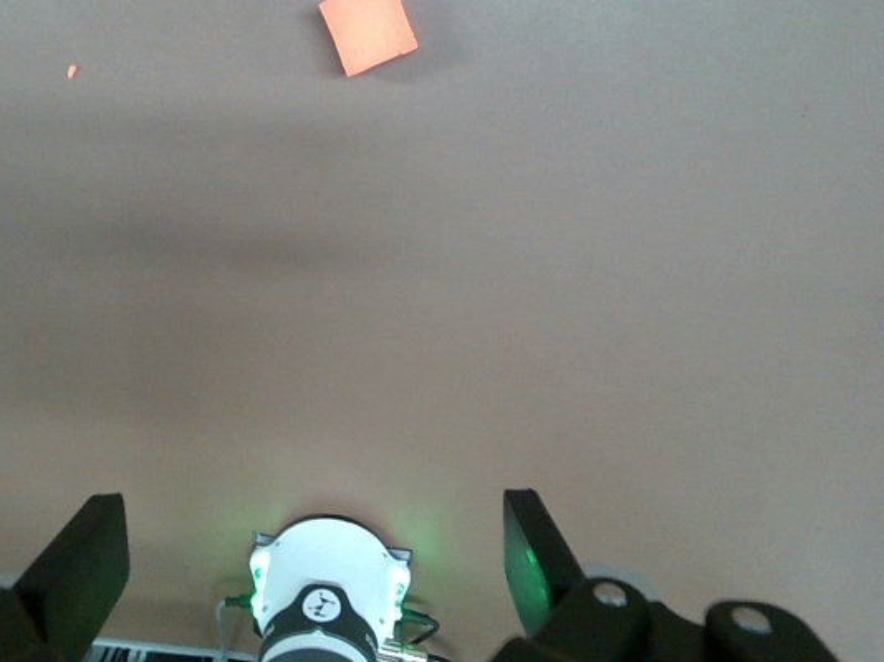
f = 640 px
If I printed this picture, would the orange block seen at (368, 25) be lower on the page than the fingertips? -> No
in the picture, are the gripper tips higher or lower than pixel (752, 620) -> Higher
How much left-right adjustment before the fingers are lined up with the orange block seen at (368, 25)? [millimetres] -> Right: 22 millimetres
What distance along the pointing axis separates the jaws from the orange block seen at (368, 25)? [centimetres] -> 37.0 centimetres
